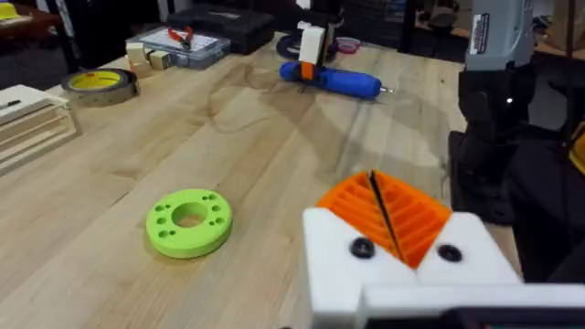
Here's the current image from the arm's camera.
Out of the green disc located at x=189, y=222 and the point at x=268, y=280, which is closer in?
The point at x=268, y=280
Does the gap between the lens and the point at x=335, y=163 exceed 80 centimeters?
No
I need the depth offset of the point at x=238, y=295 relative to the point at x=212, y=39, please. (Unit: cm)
-45.4 centimeters
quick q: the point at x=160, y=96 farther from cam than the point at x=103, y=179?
Yes
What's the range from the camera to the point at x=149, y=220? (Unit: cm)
34.6 centimeters
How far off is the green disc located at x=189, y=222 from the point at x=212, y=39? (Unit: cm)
53.1 centimeters
